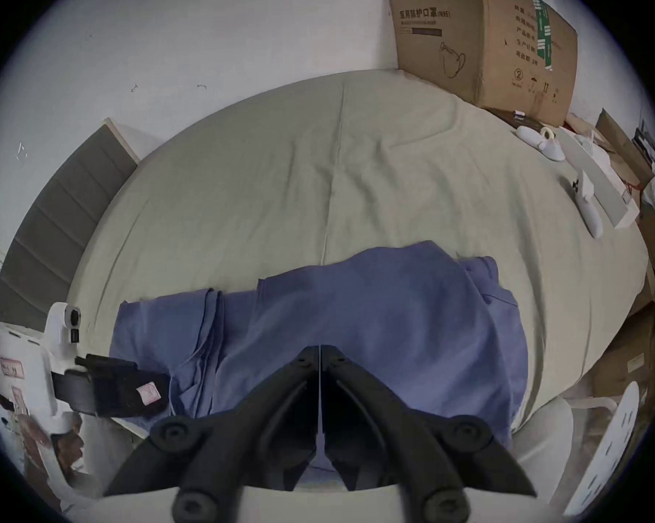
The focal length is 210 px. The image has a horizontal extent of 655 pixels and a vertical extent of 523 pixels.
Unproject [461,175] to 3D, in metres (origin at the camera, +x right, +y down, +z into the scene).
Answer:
(0.183, -0.116, 0.229)

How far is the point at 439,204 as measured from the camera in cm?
21.1

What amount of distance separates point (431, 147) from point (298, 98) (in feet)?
1.542

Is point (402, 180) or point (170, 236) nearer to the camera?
point (402, 180)

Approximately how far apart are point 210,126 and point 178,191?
43.9 centimetres

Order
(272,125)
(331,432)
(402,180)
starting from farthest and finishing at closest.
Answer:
(272,125)
(402,180)
(331,432)

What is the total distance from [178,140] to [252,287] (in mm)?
913

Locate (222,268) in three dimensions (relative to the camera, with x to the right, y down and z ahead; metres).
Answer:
(-0.122, 0.008, 0.221)

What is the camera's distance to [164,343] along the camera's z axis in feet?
0.578

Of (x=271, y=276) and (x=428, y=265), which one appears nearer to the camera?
(x=428, y=265)

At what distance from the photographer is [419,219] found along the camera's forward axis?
205mm

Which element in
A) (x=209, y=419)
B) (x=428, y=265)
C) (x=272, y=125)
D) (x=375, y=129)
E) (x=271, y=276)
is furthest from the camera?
(x=272, y=125)

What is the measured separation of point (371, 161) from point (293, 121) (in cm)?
26.0

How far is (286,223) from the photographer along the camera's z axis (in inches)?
9.25

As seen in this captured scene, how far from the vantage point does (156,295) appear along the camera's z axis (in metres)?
0.224

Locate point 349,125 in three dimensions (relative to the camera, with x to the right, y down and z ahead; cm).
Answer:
(4.4, -25.7, 33.8)

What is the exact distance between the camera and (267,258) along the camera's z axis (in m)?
0.215

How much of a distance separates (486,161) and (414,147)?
0.121 metres

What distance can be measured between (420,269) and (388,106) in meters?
0.417

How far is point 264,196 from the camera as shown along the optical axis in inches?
10.61

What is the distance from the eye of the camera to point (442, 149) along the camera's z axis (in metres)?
0.263

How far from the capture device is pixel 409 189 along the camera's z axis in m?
0.228
